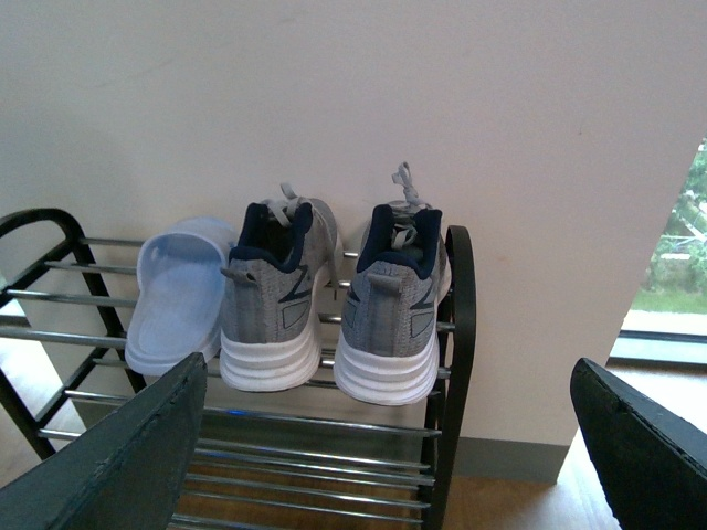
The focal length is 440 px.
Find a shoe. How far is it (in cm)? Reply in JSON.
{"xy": [285, 256], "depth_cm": 35.7}
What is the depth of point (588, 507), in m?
0.782
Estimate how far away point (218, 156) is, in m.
0.540
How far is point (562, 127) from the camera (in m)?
0.482
